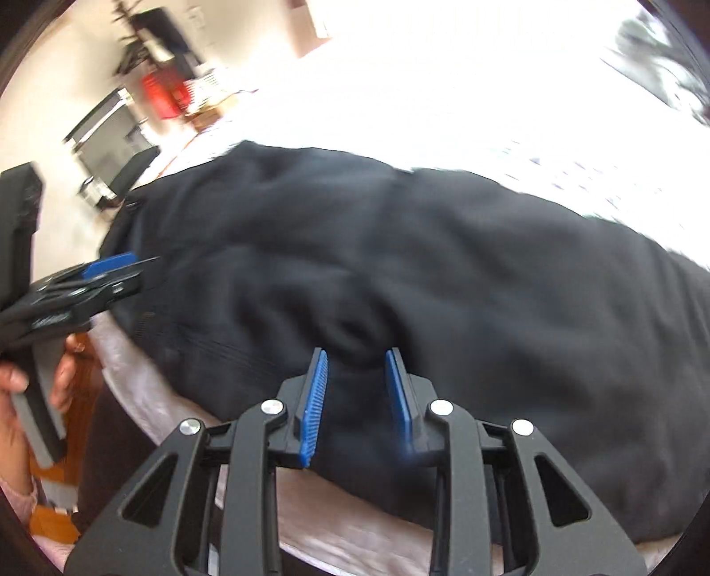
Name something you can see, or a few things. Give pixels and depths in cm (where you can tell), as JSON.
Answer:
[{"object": "pants", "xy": [400, 266], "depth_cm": 15.9}, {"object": "chair", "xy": [102, 146]}]

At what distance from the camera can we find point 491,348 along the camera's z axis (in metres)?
0.124

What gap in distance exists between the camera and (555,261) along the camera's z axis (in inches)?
5.33

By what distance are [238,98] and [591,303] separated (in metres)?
2.677

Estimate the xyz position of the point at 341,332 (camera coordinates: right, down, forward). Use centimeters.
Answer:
(-0.9, 2.2, 14.6)

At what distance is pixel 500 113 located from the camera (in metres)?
0.256

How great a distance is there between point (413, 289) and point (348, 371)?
0.188 feet

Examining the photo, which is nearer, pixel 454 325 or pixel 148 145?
pixel 454 325

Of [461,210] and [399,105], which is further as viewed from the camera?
[399,105]

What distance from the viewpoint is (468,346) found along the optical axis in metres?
0.128

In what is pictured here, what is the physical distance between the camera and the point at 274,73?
1.750 metres

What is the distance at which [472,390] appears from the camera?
0.391ft

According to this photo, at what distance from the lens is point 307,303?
15.5 centimetres

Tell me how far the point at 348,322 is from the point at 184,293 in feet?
0.455

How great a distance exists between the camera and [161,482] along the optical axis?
0.139ft

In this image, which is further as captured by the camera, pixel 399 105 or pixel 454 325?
pixel 399 105

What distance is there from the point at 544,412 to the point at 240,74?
112.83 inches

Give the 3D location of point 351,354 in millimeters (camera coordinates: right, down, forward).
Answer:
(-3, 34, 142)
